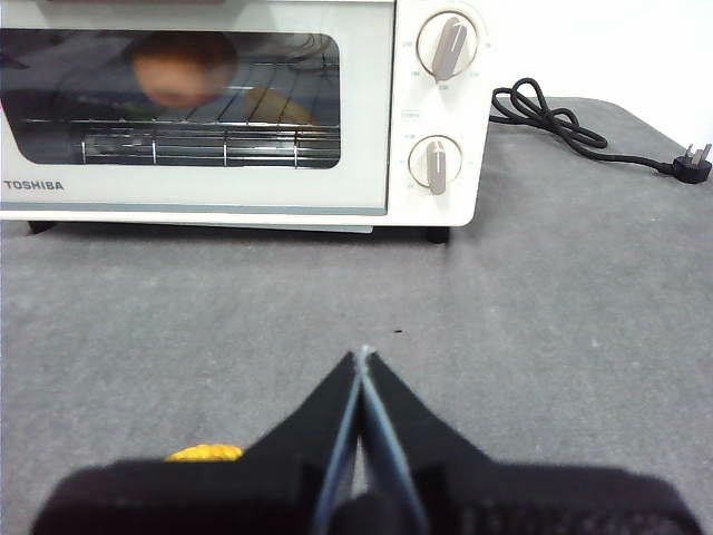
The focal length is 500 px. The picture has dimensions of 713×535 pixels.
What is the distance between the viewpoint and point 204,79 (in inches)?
12.83

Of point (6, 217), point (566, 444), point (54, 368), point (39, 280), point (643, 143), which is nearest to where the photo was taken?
point (566, 444)

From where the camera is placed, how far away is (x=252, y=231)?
1.358ft

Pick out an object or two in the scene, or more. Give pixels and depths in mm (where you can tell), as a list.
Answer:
- potato (184, 67)
- oven (369, 112): 334 mm

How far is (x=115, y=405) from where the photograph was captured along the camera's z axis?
26.4cm

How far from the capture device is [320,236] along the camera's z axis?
0.41 meters

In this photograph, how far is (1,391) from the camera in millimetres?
267

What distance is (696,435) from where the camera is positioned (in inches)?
10.26

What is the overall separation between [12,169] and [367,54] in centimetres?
26.1

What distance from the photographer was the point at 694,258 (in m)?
0.40

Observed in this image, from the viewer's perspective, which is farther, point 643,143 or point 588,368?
point 643,143

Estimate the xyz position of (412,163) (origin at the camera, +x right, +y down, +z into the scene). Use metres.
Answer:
(0.033, -0.071, 0.349)

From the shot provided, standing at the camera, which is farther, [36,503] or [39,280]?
[39,280]

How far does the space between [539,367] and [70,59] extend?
34.5 centimetres

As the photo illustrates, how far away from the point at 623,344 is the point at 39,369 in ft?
1.13

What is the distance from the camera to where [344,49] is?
1.024ft

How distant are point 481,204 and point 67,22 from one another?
344 millimetres

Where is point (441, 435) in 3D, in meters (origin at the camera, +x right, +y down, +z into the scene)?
(0.013, 0.030, 0.088)
